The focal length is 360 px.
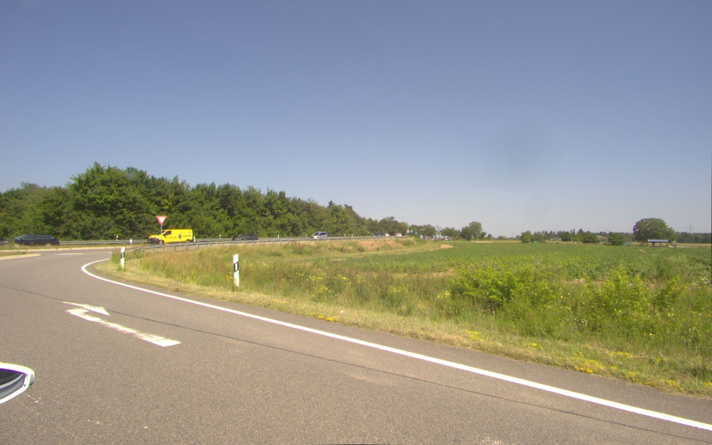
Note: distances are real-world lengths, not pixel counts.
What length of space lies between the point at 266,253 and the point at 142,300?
35.1 m

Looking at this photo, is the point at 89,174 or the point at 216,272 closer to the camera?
the point at 216,272

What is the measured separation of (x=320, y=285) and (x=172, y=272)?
27.9ft

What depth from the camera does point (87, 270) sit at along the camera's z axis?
52.1 feet

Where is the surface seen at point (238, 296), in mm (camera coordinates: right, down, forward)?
(-2902, 1592, 8943)

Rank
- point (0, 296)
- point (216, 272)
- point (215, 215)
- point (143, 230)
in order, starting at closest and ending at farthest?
point (0, 296) < point (216, 272) < point (143, 230) < point (215, 215)

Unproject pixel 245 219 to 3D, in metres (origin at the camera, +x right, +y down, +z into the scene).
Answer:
(-19.93, -1.70, 65.49)

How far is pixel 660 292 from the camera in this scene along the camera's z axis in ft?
25.3

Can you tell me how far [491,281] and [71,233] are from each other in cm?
5498

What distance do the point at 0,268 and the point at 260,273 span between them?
38.1 ft

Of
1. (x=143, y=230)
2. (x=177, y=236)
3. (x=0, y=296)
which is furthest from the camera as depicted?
(x=143, y=230)

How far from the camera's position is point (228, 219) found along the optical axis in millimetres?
67520

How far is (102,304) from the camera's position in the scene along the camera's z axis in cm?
786

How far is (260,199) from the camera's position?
74.6 meters

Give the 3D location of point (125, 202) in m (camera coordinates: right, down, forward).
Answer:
(-30.92, -3.40, 48.65)

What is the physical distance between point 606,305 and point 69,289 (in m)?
13.2

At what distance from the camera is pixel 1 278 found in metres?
12.2

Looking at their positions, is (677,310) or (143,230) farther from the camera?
(143,230)

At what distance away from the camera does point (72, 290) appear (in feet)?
32.5

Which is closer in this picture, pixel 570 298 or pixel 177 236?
pixel 570 298

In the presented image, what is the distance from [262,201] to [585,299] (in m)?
68.7

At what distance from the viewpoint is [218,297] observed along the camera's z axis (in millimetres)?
8956

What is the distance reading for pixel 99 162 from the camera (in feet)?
160
